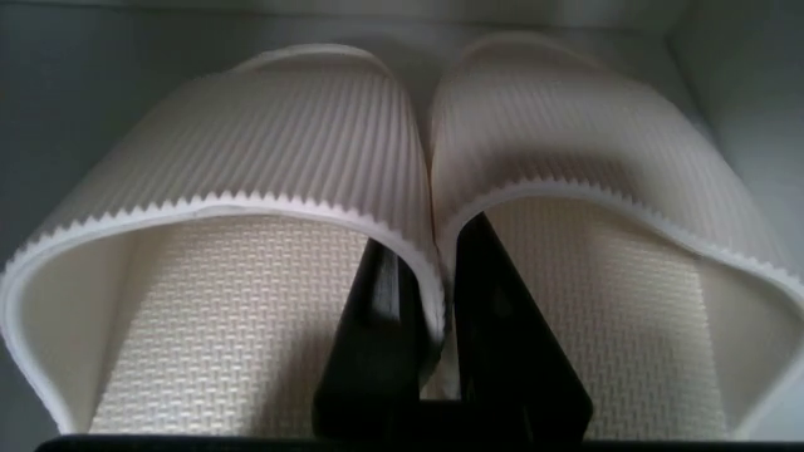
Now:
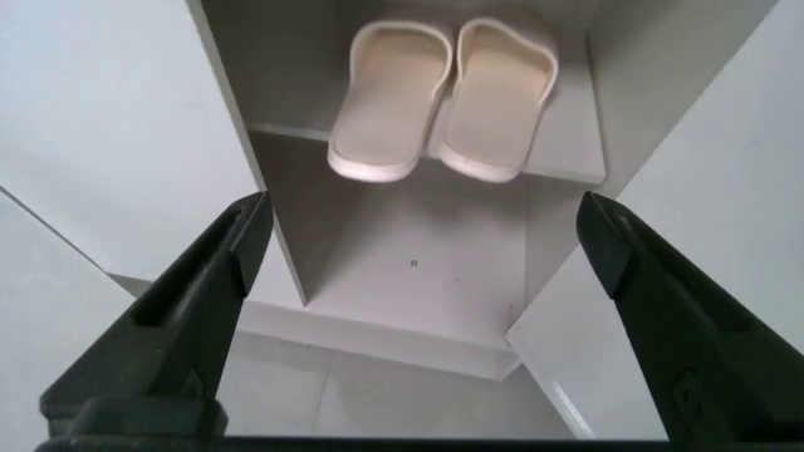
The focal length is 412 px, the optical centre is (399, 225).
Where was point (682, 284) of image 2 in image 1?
on the gripper
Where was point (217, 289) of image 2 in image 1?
on the gripper
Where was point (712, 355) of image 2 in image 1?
on the gripper
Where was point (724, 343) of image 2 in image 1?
on the gripper
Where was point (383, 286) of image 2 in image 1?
out of view
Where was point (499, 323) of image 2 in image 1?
out of view
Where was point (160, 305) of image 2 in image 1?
on the gripper
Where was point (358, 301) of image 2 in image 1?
out of view
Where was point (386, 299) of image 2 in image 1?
out of view
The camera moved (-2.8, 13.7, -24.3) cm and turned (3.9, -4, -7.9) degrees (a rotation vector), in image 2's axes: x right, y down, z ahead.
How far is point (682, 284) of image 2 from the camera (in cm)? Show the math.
Same point in image 1: it moves with the camera, so can't triangulate
Depth by eye ≈ 8.5 cm
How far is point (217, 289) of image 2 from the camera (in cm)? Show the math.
Same point in image 1: it moves with the camera, so can't triangulate
Depth by eye ≈ 8.7 cm
